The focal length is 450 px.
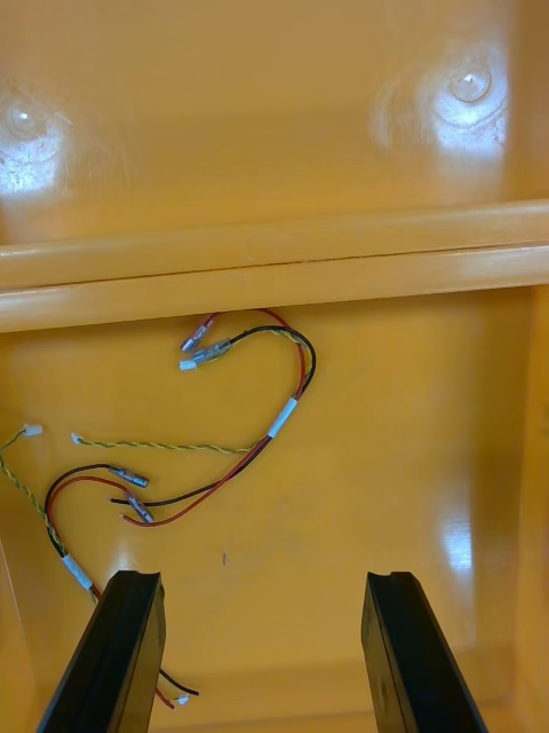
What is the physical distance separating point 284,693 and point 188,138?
1.072 feet

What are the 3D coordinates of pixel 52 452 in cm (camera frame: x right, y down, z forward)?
(-11.5, 4.7, 24.3)

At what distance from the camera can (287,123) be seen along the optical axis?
8.23 inches

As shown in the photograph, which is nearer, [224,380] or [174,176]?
[174,176]

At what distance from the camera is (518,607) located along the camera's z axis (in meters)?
0.270

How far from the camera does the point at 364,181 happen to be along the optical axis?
0.709ft

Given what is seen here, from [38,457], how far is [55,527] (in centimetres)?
4.3

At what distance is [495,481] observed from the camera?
0.834 ft

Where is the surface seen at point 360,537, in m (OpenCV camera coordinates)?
(0.056, 0.099, 0.260)

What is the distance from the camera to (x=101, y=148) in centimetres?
20.9

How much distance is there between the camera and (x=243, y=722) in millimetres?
288

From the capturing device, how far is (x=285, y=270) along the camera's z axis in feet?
0.531

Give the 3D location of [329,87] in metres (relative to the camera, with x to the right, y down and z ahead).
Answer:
(0.030, -0.128, 0.206)

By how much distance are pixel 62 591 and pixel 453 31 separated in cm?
35.6

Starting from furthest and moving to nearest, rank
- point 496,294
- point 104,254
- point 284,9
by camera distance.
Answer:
point 496,294, point 284,9, point 104,254

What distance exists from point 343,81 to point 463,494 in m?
0.223

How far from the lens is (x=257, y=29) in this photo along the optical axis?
200 millimetres

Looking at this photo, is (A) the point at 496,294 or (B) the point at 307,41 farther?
(A) the point at 496,294

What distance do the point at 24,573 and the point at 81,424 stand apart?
10.1 centimetres

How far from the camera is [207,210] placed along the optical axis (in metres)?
0.217

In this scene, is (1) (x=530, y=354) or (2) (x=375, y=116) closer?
(2) (x=375, y=116)

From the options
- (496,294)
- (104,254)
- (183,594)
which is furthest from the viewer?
(183,594)

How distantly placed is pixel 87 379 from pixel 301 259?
13.6 cm
